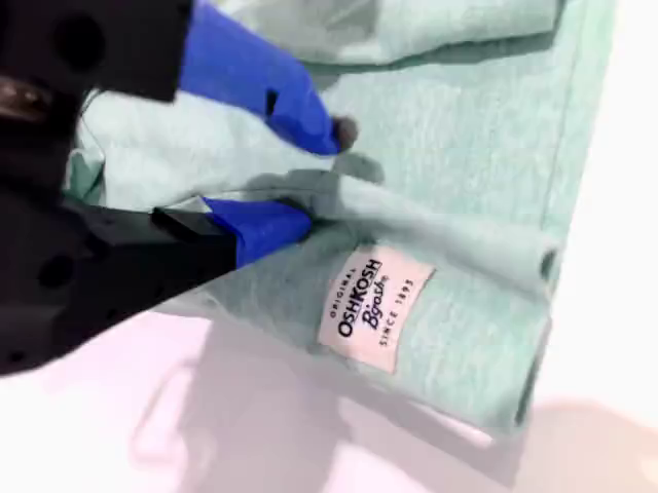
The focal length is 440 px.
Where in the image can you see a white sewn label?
(369, 306)

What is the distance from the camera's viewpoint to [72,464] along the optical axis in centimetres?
17.3

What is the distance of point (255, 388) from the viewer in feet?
0.43

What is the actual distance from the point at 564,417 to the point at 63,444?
0.19 m

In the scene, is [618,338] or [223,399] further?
[223,399]

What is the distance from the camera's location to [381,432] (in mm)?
106

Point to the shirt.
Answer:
[463, 153]

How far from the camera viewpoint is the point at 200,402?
14.1 cm

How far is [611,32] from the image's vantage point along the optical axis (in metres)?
0.09

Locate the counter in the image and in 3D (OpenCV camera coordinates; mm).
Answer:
(626,205), at (51, -7, 84)

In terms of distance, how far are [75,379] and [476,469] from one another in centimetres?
16.3

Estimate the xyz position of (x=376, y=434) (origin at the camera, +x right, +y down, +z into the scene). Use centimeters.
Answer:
(0.6, 5.2, 10.6)

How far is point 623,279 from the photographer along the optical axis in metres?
0.08

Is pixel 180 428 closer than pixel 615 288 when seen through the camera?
No

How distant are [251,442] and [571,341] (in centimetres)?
9.2

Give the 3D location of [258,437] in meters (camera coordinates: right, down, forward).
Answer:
(-0.026, 0.062, 0.127)

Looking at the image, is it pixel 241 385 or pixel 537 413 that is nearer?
pixel 537 413

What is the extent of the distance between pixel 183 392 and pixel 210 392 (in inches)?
0.49

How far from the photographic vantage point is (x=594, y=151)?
0.09 meters

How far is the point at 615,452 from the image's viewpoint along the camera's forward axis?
0.08 meters
